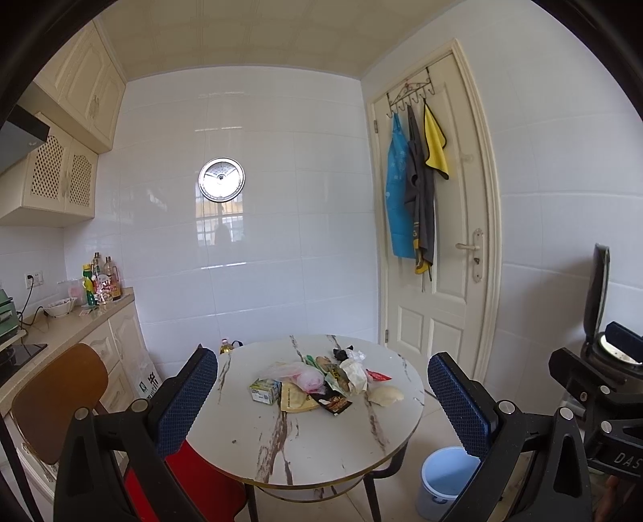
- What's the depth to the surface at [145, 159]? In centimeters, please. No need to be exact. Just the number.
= 110
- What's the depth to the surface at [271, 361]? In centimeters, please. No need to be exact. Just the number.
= 64
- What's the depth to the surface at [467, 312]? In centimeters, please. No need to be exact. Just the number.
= 109
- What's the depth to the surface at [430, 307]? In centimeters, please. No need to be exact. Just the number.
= 135
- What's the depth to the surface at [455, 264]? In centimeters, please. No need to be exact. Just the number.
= 113
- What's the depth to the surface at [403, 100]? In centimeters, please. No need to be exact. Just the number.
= 119
